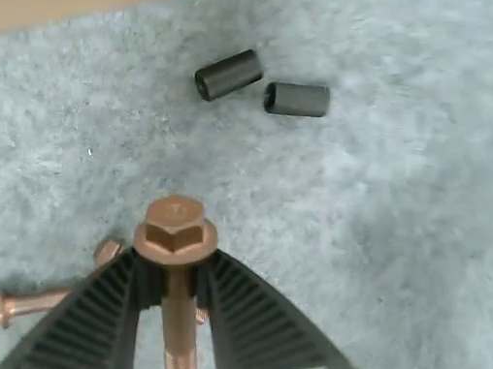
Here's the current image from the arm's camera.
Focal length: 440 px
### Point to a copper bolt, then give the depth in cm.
(175, 237), 10.9cm

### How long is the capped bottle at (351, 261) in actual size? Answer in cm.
I can't spot any capped bottle.

